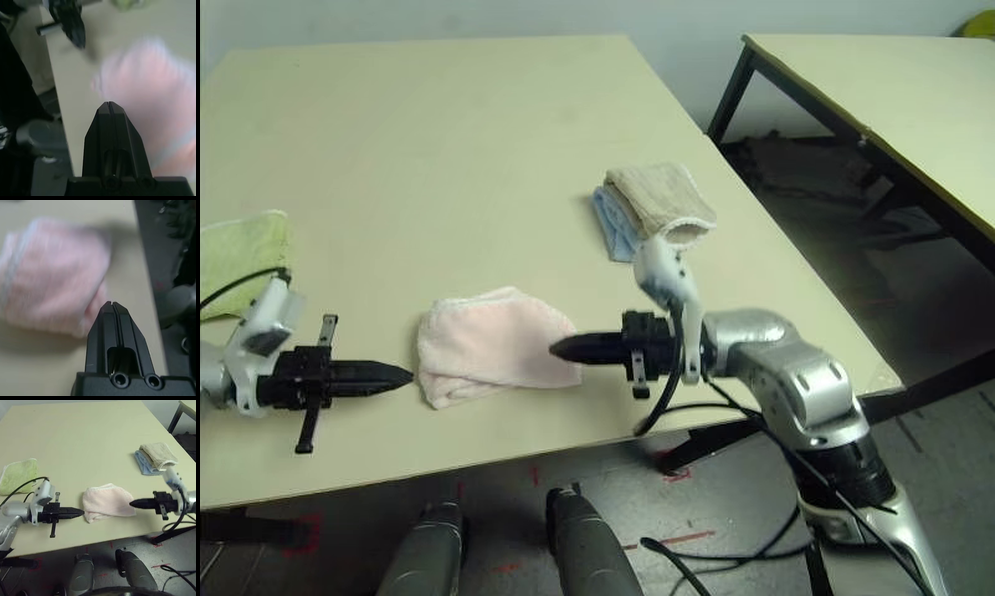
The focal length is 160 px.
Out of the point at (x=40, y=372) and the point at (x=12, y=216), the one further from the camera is the point at (x=12, y=216).
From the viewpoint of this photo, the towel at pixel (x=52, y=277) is 146 mm away.
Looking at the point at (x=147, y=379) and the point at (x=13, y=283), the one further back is the point at (x=13, y=283).
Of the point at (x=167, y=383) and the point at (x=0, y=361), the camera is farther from the point at (x=0, y=361).
